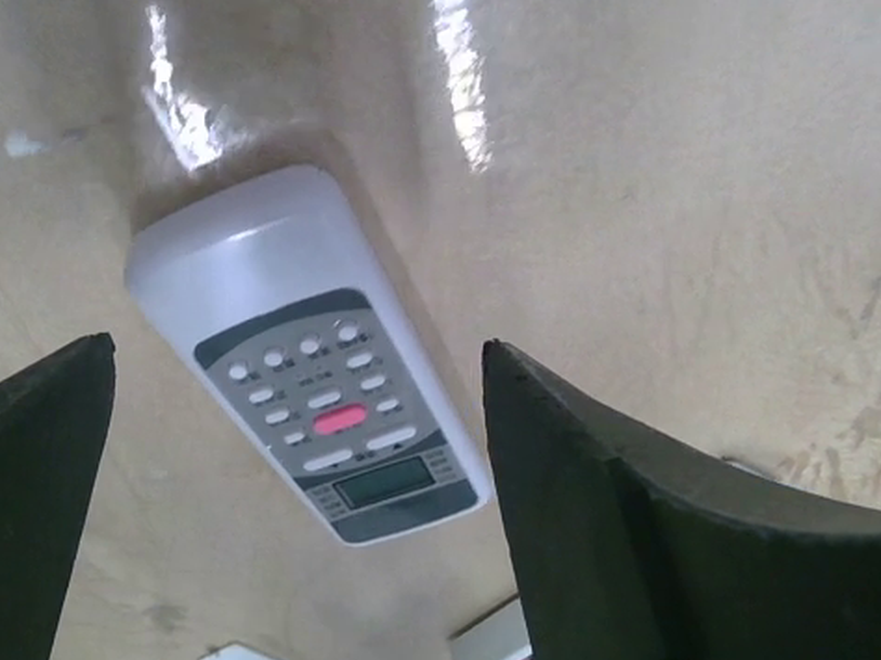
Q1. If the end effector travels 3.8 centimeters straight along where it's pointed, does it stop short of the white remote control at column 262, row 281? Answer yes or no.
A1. No.

